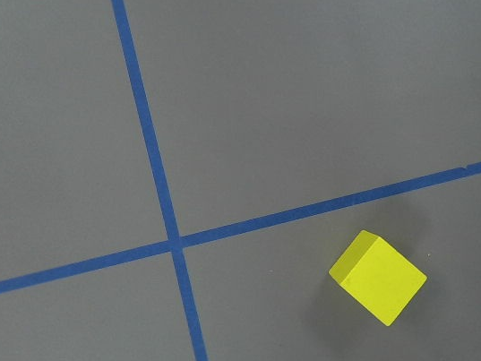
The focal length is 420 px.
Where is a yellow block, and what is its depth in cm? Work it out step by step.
Pixel: (376, 275)
Opposite edges: (347, 250), (408, 302)
Span in pixels = sqrt((408 - 347)^2 + (302 - 250)^2) = 80 px
Physical span ≈ 6.3 cm
Distance = focal length * physical span / span in pixels = 420 * 6.3 / 80 = 33.1 cm
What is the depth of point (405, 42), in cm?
37.6
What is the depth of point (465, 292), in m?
0.376
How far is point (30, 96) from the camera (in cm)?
35.1
